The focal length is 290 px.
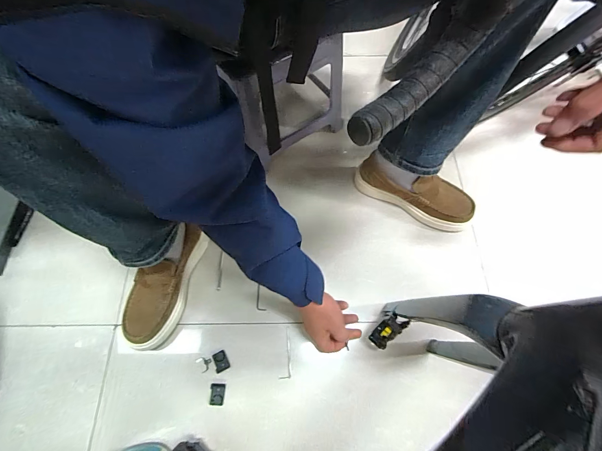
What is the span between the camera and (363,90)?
2.925 ft

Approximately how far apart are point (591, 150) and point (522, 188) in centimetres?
121.2

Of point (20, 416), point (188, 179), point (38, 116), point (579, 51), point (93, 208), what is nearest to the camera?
point (38, 116)

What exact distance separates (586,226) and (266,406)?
1.310m

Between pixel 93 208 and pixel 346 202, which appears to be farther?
pixel 346 202

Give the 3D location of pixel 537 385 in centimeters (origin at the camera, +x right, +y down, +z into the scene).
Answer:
(14.6, 9.9, 18.2)

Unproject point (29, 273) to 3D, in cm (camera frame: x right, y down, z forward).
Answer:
(-57.4, 10.2, 62.4)

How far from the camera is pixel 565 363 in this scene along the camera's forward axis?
0.561 feet

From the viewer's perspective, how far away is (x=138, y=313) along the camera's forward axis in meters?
0.539

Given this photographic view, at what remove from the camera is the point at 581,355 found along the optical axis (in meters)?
0.164

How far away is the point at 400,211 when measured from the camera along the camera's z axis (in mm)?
690

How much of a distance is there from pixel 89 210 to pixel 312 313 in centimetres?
33.6

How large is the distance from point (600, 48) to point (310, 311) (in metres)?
0.725

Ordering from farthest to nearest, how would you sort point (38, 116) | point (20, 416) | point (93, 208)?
point (20, 416) → point (93, 208) → point (38, 116)

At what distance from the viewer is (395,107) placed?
243 mm

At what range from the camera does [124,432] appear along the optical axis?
0.524 m

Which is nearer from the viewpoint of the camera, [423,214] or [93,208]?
[93,208]

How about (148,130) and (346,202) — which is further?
(346,202)

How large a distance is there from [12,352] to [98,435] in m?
0.239

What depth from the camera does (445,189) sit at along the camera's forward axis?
640 mm

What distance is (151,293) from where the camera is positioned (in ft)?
1.781

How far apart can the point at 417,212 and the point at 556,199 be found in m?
0.955

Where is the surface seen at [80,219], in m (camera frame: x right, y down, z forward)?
(-0.255, -0.007, 0.340)
